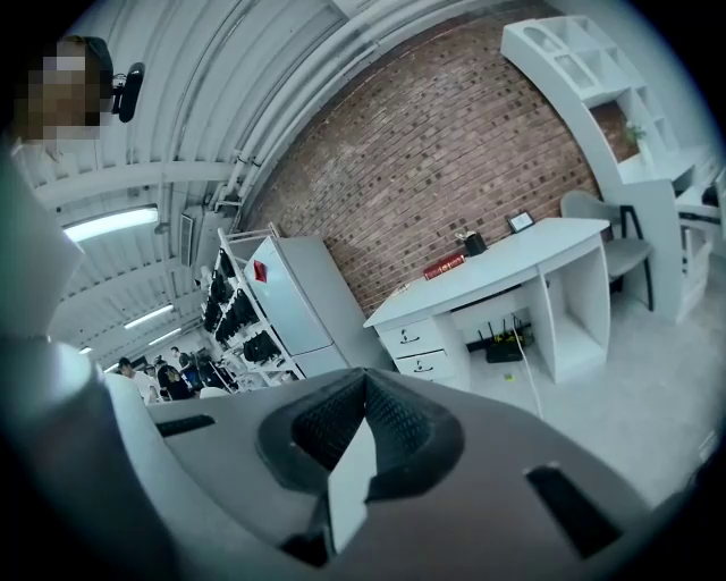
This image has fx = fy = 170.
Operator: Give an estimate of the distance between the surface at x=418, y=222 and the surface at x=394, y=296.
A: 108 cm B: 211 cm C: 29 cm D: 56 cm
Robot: D
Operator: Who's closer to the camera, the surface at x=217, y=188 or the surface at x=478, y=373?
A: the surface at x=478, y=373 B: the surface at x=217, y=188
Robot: A
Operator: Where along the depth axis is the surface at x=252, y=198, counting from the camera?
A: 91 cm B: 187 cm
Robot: B
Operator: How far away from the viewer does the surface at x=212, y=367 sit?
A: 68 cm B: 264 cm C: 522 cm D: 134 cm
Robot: B
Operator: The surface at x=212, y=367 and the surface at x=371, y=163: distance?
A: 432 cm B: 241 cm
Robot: A
